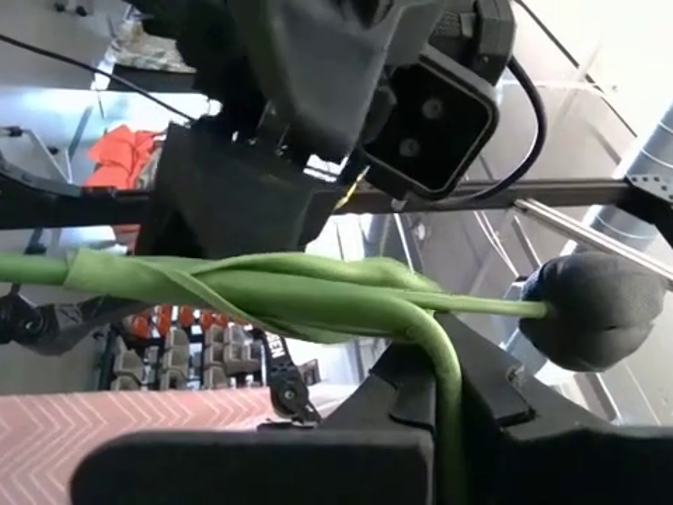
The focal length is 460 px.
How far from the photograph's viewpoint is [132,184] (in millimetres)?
2388

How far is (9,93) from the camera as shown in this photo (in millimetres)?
2495

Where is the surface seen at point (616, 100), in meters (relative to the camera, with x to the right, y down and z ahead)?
(1.288, -0.702, 1.959)

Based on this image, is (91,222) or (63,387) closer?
(91,222)

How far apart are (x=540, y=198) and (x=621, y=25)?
1.906 meters

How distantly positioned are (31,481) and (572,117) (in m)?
2.743

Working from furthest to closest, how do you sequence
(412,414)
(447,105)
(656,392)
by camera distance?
(656,392), (447,105), (412,414)

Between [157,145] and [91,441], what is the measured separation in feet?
4.924

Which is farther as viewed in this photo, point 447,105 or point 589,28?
point 589,28

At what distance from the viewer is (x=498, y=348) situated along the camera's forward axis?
79 mm

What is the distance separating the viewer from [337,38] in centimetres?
9.8

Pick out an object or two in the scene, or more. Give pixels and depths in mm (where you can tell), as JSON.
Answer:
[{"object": "black tulip", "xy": [446, 386], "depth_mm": 73}, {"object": "black-headed tulip", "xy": [592, 309]}]

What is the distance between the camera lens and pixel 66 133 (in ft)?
10.049

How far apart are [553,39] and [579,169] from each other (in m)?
0.752

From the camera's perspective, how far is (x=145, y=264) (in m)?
0.092

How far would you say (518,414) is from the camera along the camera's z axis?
0.190 ft

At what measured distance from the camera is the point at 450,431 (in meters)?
0.070

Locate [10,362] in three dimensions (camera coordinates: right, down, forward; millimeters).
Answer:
(-1474, 503, 2214)
